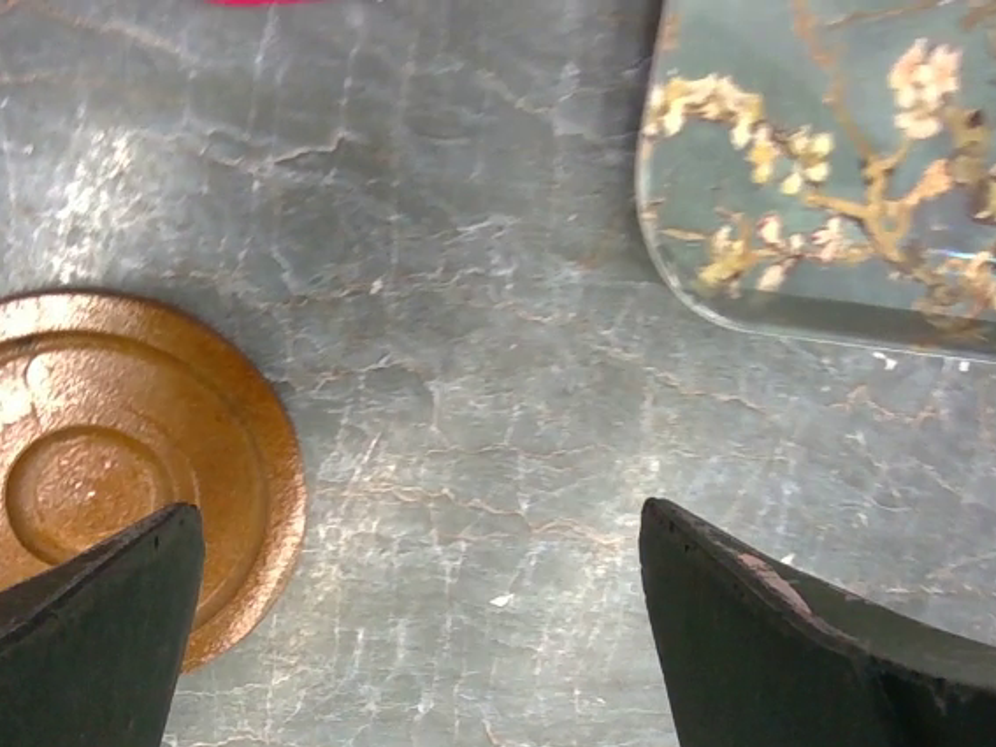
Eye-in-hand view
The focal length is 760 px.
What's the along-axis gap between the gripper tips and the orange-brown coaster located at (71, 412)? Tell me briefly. 4.1 cm along the approach axis.
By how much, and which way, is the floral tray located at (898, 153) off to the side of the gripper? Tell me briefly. Roughly 14.3 cm right for the floral tray.
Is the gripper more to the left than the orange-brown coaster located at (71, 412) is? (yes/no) No.
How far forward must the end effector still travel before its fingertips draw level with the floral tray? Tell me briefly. Around 12.3 cm forward.
